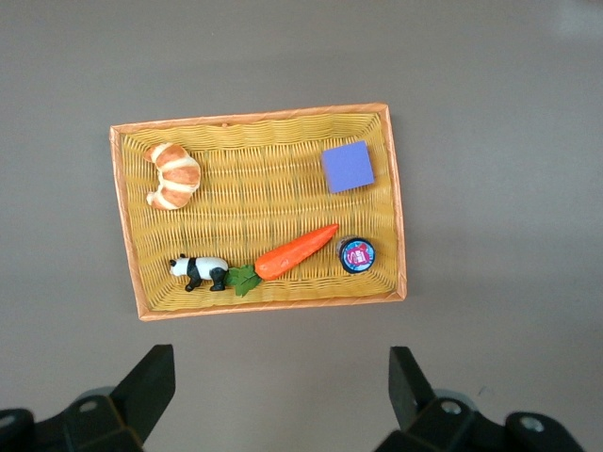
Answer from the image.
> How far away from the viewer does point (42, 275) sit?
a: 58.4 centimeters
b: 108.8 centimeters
a
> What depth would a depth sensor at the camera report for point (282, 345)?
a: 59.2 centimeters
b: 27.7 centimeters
a
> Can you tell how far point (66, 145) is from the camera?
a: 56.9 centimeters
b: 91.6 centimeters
a
